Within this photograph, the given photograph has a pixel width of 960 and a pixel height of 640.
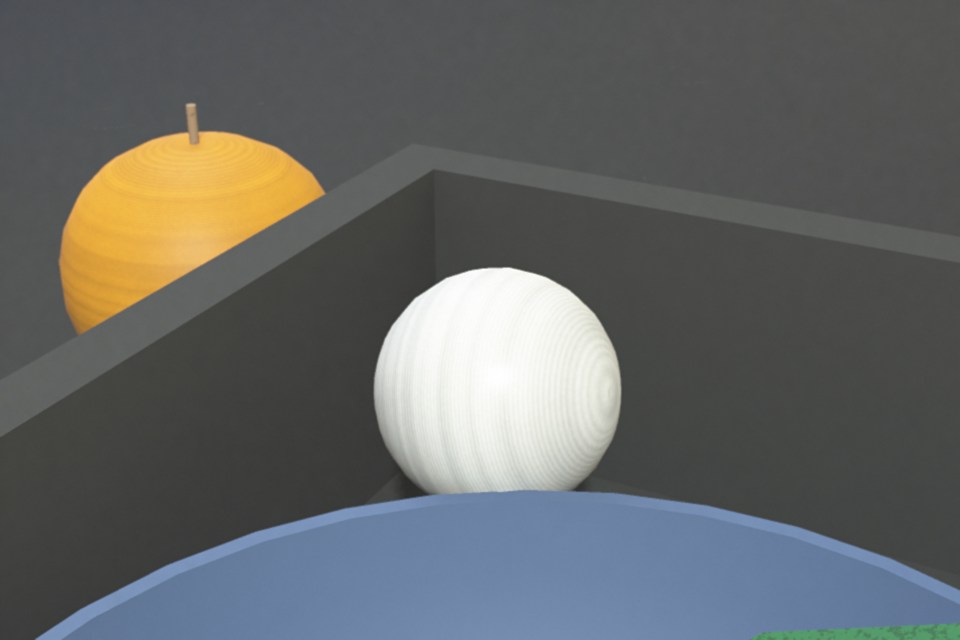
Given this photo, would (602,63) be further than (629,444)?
Yes

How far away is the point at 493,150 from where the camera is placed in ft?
1.85

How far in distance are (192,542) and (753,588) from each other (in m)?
0.11

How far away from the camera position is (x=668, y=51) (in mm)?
699

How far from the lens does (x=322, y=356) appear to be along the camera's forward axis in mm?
295

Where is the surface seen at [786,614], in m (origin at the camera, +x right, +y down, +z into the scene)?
(0.048, 0.046, 0.216)

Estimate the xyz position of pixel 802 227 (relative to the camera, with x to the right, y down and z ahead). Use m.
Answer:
(0.068, -0.019, 0.290)

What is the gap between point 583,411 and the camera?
0.736 ft

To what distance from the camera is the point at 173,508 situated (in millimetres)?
258

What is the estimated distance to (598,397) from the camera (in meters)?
0.23

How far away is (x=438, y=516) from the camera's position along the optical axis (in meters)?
0.22

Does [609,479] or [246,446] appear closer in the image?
[246,446]

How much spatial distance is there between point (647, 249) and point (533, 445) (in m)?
0.10

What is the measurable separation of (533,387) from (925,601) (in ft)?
0.22

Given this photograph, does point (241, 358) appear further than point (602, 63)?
No

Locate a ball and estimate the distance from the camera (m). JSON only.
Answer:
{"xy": [497, 386], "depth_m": 0.219}

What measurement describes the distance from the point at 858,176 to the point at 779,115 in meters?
0.08

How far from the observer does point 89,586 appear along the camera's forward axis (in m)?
0.24
